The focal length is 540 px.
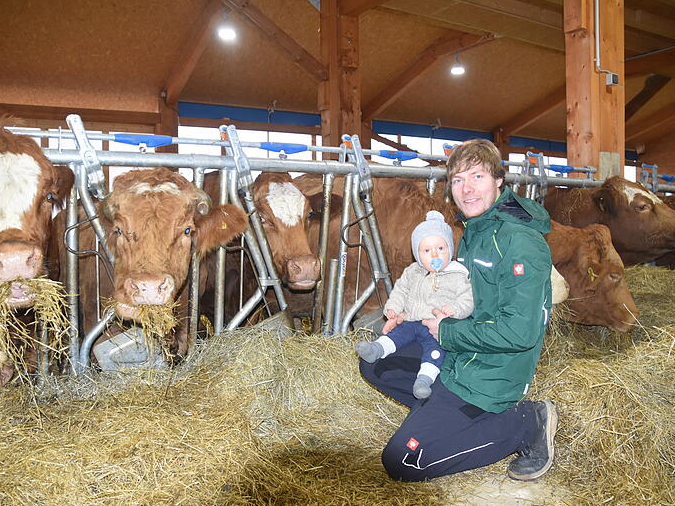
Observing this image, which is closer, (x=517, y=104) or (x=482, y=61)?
(x=482, y=61)

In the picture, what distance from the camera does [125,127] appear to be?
13.9 meters

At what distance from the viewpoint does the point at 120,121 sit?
13.4 m

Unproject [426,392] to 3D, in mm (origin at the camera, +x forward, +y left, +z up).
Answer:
(2538, -416, -653)

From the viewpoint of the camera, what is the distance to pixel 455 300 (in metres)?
2.78

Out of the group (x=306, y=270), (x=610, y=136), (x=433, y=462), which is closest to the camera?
(x=433, y=462)

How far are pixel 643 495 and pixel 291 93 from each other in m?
14.4

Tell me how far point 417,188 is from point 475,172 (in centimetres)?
233

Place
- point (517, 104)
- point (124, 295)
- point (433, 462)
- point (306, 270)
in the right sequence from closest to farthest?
point (433, 462) → point (124, 295) → point (306, 270) → point (517, 104)

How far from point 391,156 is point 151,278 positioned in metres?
2.96

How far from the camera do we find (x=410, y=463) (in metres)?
2.36

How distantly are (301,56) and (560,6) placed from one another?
501 cm

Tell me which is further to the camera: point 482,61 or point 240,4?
point 482,61

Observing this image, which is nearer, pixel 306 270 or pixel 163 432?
pixel 163 432

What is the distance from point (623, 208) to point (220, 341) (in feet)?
15.7

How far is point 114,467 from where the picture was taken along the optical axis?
7.09 feet

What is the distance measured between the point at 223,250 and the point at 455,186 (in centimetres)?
170

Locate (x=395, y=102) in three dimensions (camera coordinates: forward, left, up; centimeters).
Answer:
(1697, -181, 471)

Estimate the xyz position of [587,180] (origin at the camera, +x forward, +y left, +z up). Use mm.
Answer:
(5735, -2617, 759)

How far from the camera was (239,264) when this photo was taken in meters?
4.90

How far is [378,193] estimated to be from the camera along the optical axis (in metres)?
5.27

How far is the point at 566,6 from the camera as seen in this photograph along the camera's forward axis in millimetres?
5969

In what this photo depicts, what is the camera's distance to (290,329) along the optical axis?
380 centimetres
